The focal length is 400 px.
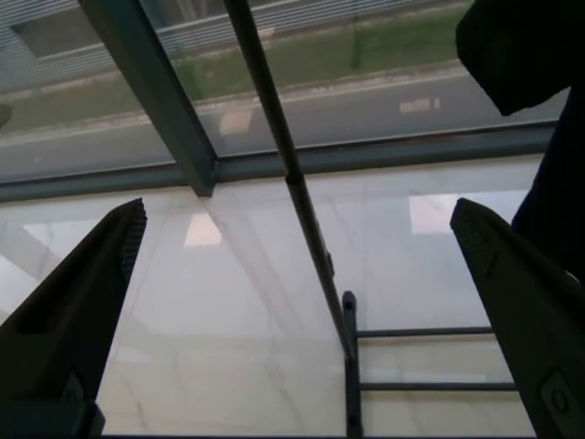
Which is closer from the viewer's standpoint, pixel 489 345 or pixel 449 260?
pixel 489 345

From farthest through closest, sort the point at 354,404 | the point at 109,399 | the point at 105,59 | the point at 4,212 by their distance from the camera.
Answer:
the point at 4,212 > the point at 105,59 > the point at 109,399 > the point at 354,404

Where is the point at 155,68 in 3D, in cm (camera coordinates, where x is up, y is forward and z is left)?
(47.8, 123.1, 43.7)

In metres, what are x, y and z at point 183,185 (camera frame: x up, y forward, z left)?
(0.138, 1.645, 0.464)

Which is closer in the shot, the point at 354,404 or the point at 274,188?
the point at 354,404

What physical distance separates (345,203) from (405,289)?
380 millimetres

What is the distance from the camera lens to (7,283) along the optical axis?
4.981 feet

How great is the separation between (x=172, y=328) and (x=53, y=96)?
3.267 feet

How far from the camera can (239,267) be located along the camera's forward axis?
1.347m

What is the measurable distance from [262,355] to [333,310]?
0.428 metres

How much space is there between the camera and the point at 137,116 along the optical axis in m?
1.485

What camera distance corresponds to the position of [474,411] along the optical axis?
971 mm

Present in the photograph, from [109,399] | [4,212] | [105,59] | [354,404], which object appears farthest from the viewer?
[4,212]

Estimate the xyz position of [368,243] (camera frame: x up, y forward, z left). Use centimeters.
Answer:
(-8.0, 130.6, -24.2)

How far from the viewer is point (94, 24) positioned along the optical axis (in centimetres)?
108.1

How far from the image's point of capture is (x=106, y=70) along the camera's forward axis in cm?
133.3

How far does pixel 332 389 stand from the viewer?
1055 millimetres

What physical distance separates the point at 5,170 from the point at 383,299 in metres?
1.833

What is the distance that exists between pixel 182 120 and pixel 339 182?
0.610m

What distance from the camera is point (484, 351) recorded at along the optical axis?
104.6 cm

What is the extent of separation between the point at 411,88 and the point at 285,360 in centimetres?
93.9

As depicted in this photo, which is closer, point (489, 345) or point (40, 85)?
point (489, 345)

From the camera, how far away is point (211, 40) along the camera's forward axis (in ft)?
4.044
